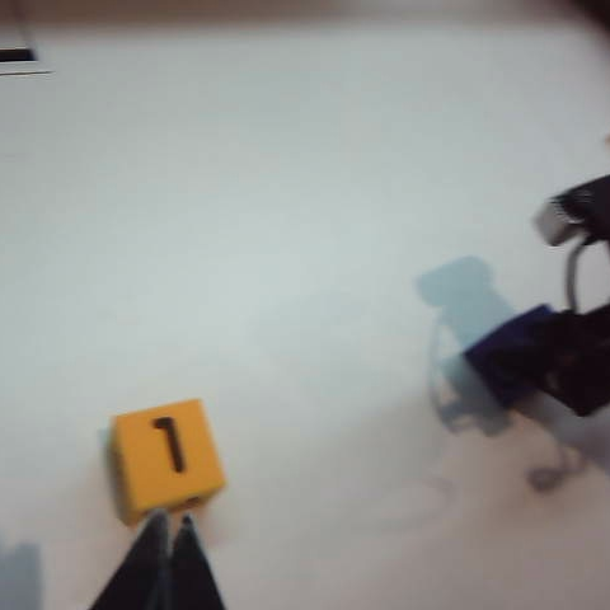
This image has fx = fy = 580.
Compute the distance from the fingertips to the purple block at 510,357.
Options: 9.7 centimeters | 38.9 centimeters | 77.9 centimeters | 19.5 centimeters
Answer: 38.9 centimeters
